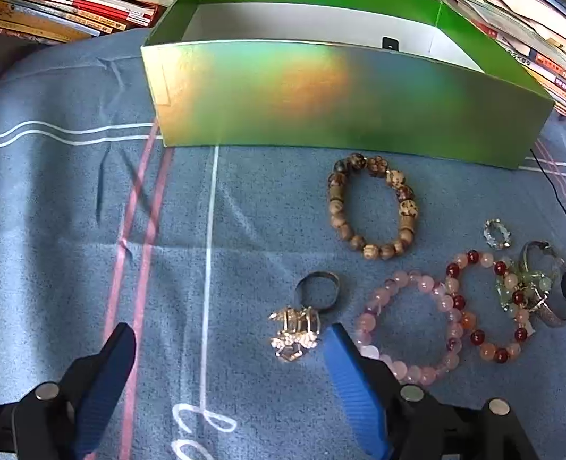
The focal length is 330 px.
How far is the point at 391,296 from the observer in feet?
0.48

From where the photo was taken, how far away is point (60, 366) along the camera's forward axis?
4.32 inches

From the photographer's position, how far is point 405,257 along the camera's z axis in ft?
0.53

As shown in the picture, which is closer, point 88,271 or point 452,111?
point 88,271

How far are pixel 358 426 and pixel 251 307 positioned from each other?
0.08 m

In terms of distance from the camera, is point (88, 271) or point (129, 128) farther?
point (129, 128)

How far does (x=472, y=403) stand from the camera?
0.12 m

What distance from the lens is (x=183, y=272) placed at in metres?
0.15

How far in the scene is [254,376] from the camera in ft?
0.40

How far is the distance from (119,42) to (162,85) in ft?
0.71

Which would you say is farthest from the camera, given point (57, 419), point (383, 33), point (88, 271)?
point (383, 33)

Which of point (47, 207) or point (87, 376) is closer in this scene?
point (87, 376)

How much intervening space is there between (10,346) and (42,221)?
0.07 m

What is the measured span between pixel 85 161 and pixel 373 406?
0.696ft

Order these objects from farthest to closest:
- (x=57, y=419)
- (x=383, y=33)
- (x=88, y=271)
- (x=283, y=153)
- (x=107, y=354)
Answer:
1. (x=383, y=33)
2. (x=283, y=153)
3. (x=88, y=271)
4. (x=107, y=354)
5. (x=57, y=419)

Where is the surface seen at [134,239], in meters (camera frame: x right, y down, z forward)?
(-0.075, 0.005, 0.153)

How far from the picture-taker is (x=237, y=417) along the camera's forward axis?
0.365 feet

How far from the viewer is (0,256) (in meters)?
0.14

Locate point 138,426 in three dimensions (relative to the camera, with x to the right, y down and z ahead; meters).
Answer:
(-0.054, 0.078, 0.103)

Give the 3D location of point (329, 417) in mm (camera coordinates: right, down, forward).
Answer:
(21, 74, 115)

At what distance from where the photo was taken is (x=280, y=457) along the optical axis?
0.341 feet

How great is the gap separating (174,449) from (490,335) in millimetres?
158

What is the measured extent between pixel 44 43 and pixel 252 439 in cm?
49.8
